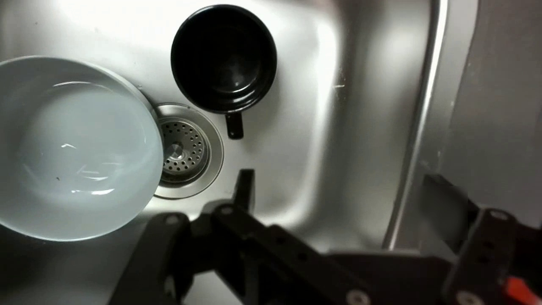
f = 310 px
<question>Depth check: which is nearer the camera, the drain seen at (182, 148) or the mug seen at (224, 59)?</question>
<answer>mug</answer>
<question>Does the mug seen at (224, 59) have a width larger than 0.05 m? (yes/no)</question>
<answer>Yes.</answer>
<question>Of the sink seen at (428, 84) and the pale bowl seen at (81, 148), which lies nearer to the camera?</question>
<answer>sink</answer>
<question>What distance separates the mug seen at (224, 59) from the drain seen at (182, 148)? Use m. Leave out the unit.</question>
<answer>0.136</answer>
